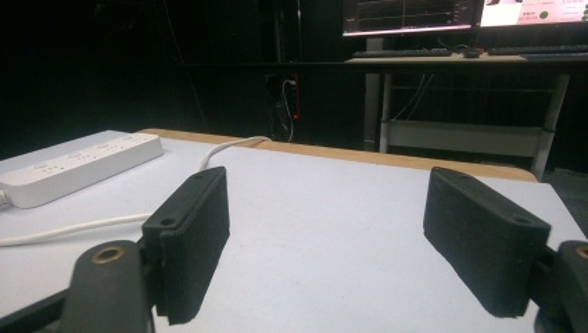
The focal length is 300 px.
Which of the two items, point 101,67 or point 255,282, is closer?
point 255,282

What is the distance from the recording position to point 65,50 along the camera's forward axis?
4.000ft

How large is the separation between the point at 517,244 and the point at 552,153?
7.977ft

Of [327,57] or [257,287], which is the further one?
[327,57]

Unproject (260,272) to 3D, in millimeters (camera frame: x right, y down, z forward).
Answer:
(-27, 86, 245)

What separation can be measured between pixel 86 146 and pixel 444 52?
4.725ft

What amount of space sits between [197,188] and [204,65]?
144.4 cm

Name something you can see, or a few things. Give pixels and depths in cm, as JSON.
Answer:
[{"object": "strip", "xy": [76, 167], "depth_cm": 39.4}]

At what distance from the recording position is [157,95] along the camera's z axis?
5.226 ft

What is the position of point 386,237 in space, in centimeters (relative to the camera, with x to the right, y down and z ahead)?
(8.7, 6.6, 28.1)

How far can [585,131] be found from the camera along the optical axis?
5.868 feet

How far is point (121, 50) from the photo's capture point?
4.603 feet

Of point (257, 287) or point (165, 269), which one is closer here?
point (165, 269)

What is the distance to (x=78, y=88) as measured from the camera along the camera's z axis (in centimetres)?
127.9

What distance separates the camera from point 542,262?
69 mm

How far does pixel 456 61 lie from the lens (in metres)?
0.98

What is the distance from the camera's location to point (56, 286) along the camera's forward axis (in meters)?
0.24

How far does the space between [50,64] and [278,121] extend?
1.29 meters
